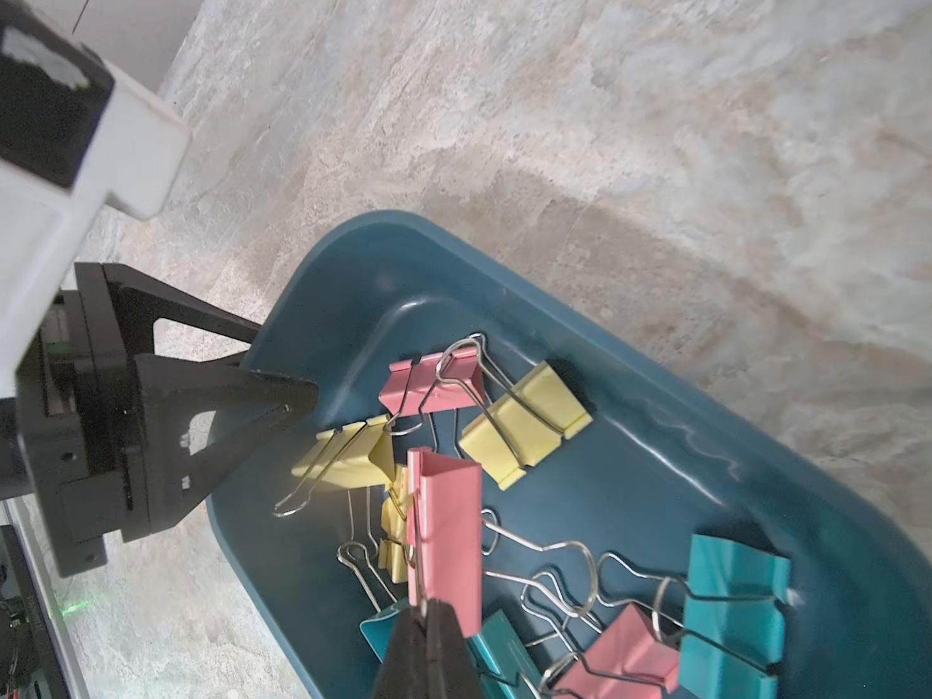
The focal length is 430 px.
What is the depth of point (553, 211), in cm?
21.3
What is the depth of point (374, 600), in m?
0.21
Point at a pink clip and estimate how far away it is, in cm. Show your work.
Location: (456, 583)
Edge pixels: (409, 542), (480, 542)
Size in pixels = 480 - 409 = 71 px
True size ≈ 2.2 cm
Distance from the camera = focal length · true size / size in pixels = 430 · 2.2 / 71 = 13.3 cm
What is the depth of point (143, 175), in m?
0.12
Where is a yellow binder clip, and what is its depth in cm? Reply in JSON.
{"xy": [536, 416], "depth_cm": 18.3}
